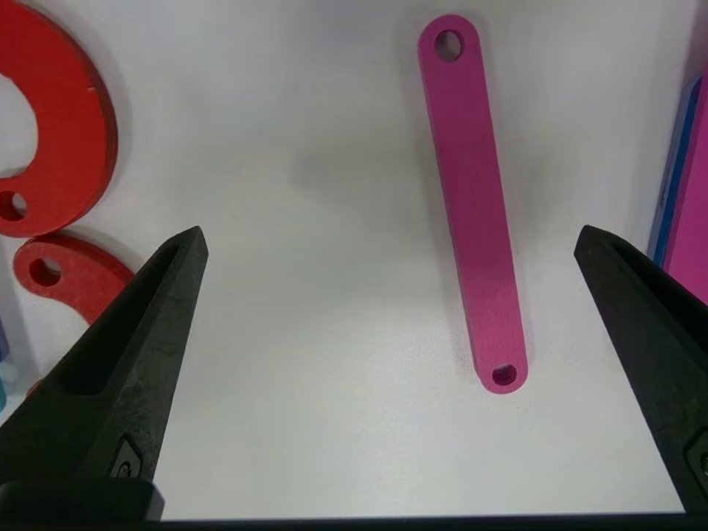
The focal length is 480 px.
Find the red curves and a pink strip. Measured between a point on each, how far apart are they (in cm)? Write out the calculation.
Red curves: pixel (61, 110), depth ≈ 13.8 cm
Pink strip: pixel (474, 199), depth ≈ 15.2 cm
Gap across the image ≈ 12.7 cm
Depth gap = 15.2 − 13.8 = 1.4 cm
Straight-line distance = √(gap across the image² + depth gap²) = √(12.7² + 1.4²) = 12.8 cm
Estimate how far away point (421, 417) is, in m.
0.185
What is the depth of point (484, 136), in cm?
14.6
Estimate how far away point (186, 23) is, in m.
0.140
